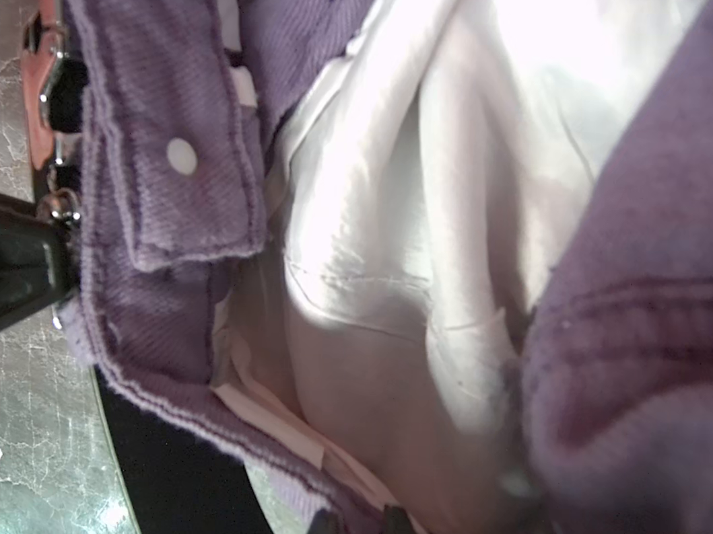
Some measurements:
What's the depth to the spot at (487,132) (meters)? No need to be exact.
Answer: 0.10 meters
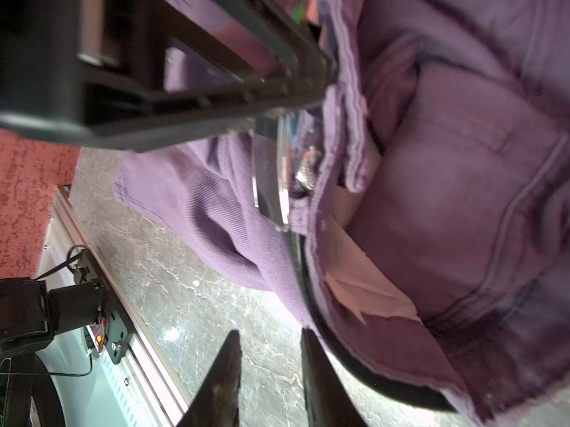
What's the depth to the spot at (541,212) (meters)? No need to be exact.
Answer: 0.13 meters
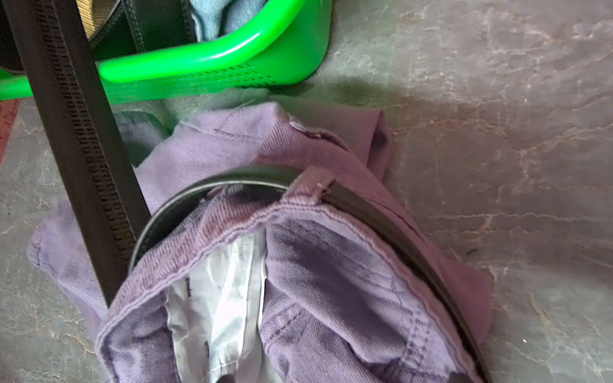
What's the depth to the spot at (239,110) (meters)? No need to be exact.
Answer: 0.21 meters
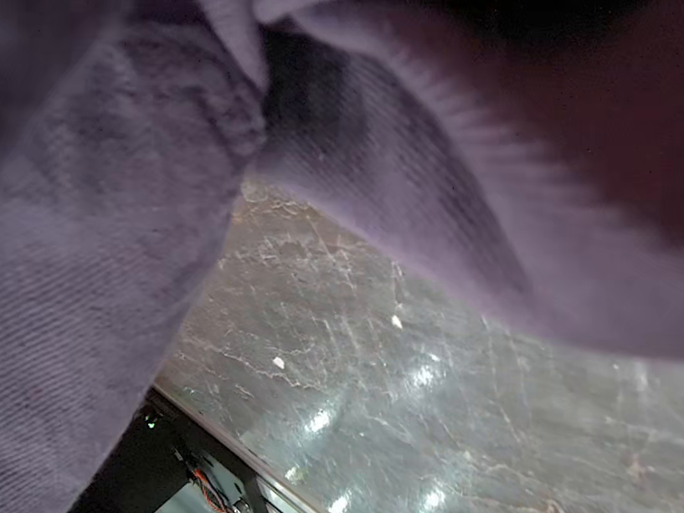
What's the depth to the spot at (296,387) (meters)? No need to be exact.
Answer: 0.28 meters
